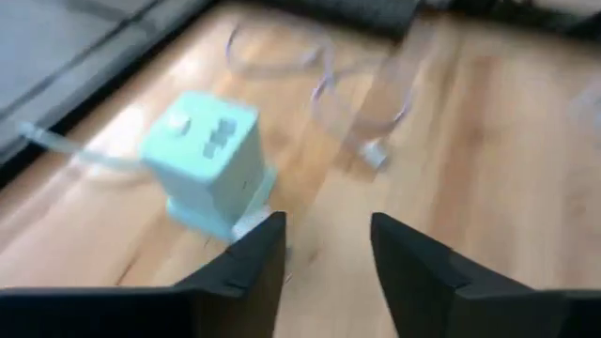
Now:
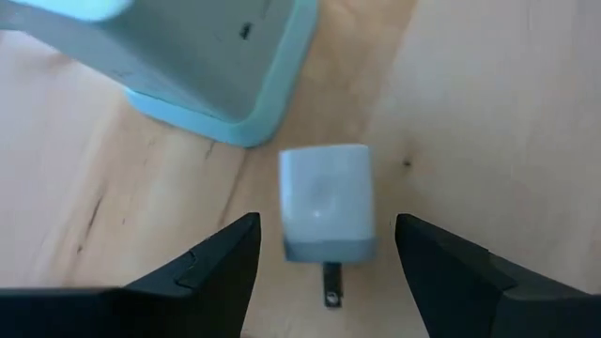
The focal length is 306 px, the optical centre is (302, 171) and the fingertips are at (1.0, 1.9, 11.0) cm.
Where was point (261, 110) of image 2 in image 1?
[243, 221]
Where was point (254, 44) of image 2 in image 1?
[246, 191]
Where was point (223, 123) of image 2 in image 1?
[222, 226]
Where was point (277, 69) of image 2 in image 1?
[253, 203]
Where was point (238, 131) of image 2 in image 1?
[229, 231]
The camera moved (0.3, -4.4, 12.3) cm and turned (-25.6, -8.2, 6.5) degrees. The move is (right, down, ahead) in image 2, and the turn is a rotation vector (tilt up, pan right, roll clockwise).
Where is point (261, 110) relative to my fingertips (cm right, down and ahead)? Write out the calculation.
Match in image 1: (243, 221)
Lens distortion: small
Without the rotation = (243, 221) rotated by (25.6, 8.2, -6.5) degrees = (285, 86)
Disparity in x = 285 - 261 = 24 px
Pixels from centre = 285 - 302 = -17 px
Depth = (focal length * move right - pixels from centre * move ahead) / disparity = (306 * 0.3 - (-17) * 12.3) / 24 = (91.8 - (-209.1)) / 24 = 300.9 / 24 = 12.5 cm
Right of the camera = (x - centre x) * depth / focal length = (261 - 302) * 12.5 / 306 = -1.7 cm
Down from the camera = (y - centre y) * depth / focal length = (110 - 171) * 12.5 / 306 = -2.5 cm
Offset = (right, down, depth) - fingertips = (-1.7, -2.5, 12.5) - (1.0, 1.9, 11.0) = (-2.7, -4.4, 1.5) cm
Between the fingers? no
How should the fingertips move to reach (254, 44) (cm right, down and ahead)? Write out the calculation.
Match in image 1: (246, 191)
Lens distortion: small
Without the rotation = (246, 191) rotated by (25.6, 8.2, -6.5) degrees = (283, 53)
Disparity in x = 283 - 254 = 29 px
Pixels from centre = 283 - 302 = -19 px
Depth = (focal length * move right - pixels from centre * move ahead) / disparity = (306 * 0.3 - (-19) * 12.3) / 29 = (91.8 - (-233.7)) / 29 = 325.5 / 29 = 11.2 cm
Right of the camera = (x - centre x) * depth / focal length = (254 - 302) * 11.2 / 306 = -1.8 cm
Down from the camera = (y - centre y) * depth / focal length = (44 - 171) * 11.2 / 306 = -4.6 cm
Offset = (right, down, depth) - fingertips = (-1.8, -4.6, 11.2) - (1.0, 1.9, 11.0) = (-2.8, -6.5, 0.2) cm
Between the fingers? no
